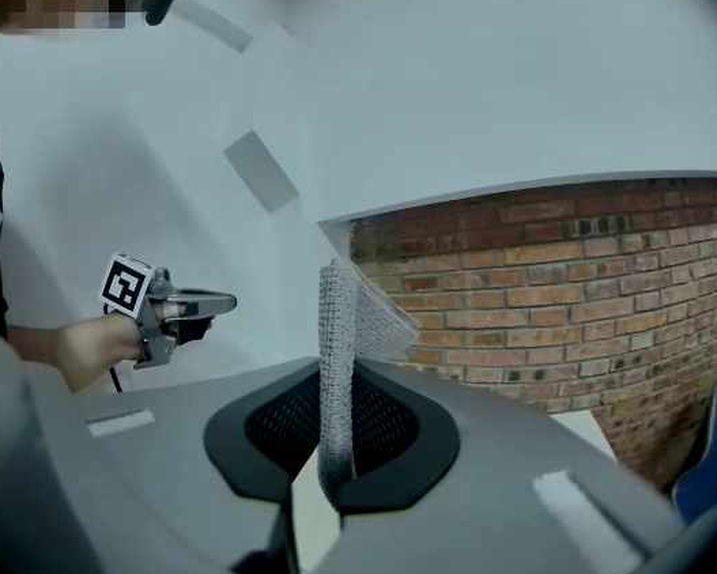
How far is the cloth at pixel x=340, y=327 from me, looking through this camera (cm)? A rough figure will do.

About 9 cm.

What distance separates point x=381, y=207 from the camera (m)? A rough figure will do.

About 0.50 m.

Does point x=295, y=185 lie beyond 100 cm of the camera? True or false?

False.

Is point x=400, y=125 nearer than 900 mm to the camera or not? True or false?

True.

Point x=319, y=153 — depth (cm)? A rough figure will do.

About 54 cm.

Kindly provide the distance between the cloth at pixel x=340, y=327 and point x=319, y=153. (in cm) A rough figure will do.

About 63 cm.

